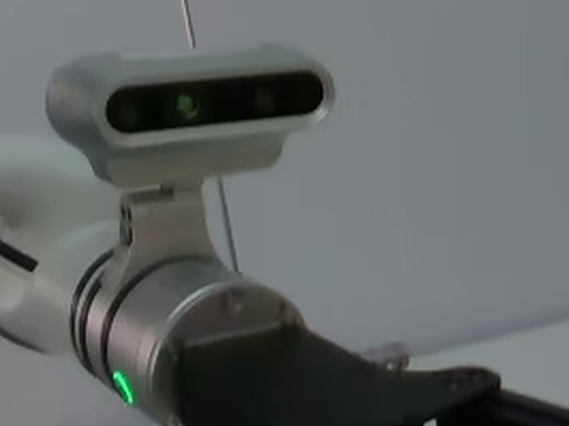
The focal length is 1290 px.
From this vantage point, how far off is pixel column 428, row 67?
about 93.3 centimeters
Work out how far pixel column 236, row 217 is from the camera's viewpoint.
about 92.4 centimeters
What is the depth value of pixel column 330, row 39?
about 91.8 centimeters
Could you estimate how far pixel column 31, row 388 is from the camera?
about 90.7 centimeters
